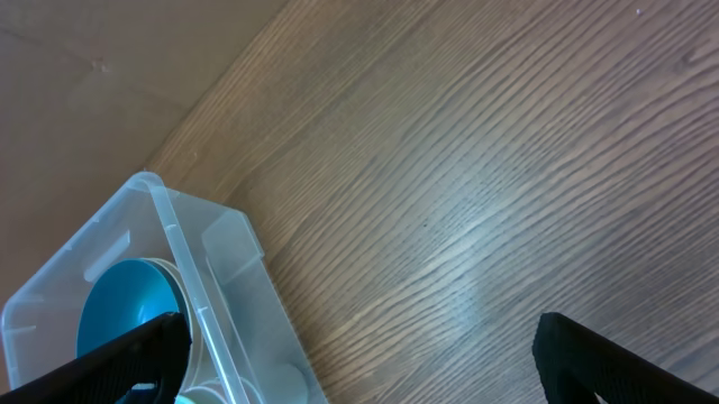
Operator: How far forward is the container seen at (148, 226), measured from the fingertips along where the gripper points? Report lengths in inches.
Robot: approx. 11.1 inches
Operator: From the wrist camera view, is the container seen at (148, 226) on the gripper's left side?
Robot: yep
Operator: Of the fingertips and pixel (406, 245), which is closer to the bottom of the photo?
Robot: the fingertips
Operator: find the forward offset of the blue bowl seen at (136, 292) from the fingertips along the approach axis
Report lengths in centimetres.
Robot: approx. 27.5 centimetres
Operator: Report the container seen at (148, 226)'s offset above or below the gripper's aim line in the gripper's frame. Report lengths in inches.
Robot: 4.8 inches down
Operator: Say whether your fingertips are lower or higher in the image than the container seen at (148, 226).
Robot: lower
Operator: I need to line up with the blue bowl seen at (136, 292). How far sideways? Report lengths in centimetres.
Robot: 26.5 centimetres to the left
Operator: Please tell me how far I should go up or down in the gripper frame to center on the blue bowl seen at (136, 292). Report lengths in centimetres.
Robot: 20.9 centimetres down
